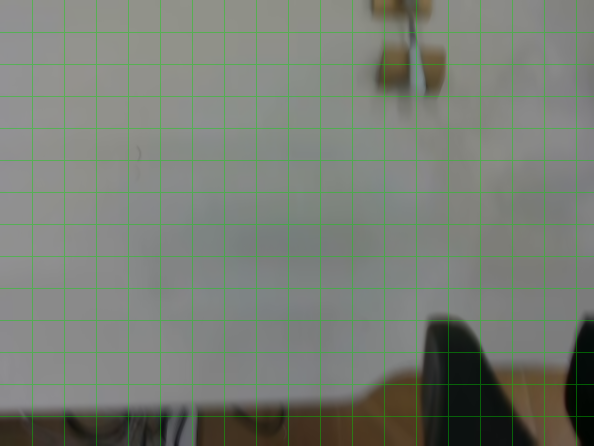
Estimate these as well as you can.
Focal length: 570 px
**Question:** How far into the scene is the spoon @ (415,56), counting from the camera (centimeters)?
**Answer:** 55.5 centimetres

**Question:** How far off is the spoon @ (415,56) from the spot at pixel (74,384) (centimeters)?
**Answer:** 42.5 centimetres

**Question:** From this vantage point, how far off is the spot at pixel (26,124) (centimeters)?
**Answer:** 56.9 centimetres

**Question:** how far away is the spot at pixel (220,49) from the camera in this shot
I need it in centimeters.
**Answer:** 60.9 centimetres

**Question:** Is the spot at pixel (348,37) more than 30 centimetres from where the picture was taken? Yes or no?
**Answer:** Yes

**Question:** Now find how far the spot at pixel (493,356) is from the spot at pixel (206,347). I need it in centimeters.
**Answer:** 23.7 centimetres

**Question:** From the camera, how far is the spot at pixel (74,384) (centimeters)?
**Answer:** 46.3 centimetres

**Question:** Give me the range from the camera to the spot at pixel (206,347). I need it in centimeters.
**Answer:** 47.5 centimetres

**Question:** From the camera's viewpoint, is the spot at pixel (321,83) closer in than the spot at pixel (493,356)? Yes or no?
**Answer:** No

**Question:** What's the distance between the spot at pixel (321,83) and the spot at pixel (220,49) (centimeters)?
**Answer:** 11.6 centimetres

